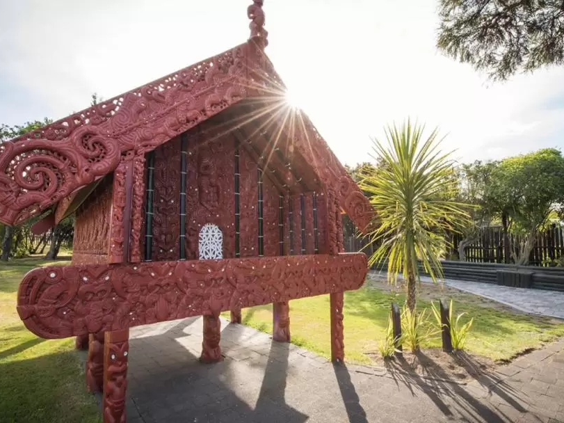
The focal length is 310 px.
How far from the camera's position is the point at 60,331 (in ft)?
7.69

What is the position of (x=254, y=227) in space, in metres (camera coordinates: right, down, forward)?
(-0.43, 0.23, 4.67)

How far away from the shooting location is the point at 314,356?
4.89m

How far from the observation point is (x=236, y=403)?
3508mm

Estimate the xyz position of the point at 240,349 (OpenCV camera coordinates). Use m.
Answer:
(-0.73, 2.40, 5.35)

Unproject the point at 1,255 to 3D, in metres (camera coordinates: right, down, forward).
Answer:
(-19.00, 2.98, 20.23)

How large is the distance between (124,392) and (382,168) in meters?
4.71

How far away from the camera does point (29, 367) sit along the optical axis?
448cm

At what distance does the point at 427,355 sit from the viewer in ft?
15.7

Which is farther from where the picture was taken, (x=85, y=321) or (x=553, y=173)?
(x=553, y=173)

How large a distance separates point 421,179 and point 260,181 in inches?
103

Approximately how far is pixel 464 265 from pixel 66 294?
15.3 m

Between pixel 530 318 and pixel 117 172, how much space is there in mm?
8915

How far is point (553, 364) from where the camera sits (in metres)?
4.51

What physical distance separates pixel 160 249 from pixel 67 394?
207 cm

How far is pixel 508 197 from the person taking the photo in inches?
584

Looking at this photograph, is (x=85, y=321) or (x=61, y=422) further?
(x=61, y=422)

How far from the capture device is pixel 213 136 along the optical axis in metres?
4.25

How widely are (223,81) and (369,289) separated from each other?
1008cm

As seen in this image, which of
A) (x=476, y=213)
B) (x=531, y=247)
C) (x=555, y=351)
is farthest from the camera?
(x=476, y=213)

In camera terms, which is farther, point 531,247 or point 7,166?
point 531,247

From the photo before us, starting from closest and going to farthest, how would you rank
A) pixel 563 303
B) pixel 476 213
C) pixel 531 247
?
pixel 563 303 < pixel 531 247 < pixel 476 213

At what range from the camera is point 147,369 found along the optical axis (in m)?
4.49
